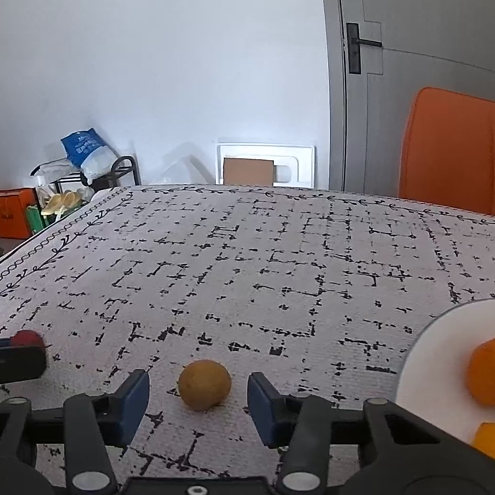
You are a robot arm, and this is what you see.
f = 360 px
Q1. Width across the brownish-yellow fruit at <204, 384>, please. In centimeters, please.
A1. 2.8 centimeters

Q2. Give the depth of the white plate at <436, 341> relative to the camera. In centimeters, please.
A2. 15.1 centimeters

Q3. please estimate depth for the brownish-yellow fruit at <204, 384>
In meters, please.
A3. 0.173 meters

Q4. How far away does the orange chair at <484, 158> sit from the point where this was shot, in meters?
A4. 0.493 meters

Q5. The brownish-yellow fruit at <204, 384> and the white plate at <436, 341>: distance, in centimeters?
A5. 12.1 centimeters

